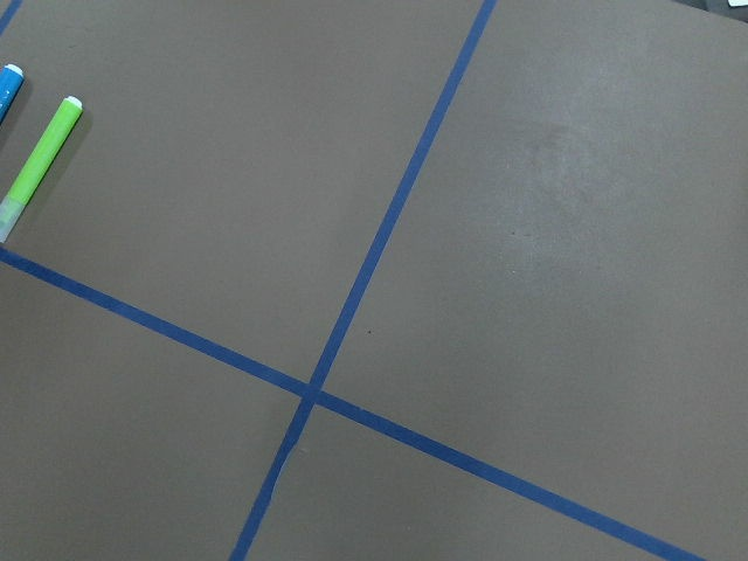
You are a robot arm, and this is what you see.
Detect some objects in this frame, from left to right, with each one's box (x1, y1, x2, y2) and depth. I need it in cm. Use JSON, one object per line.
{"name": "green marker", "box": [0, 96, 83, 243], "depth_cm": 44.7}
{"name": "blue marker", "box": [0, 64, 23, 123], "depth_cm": 46.0}

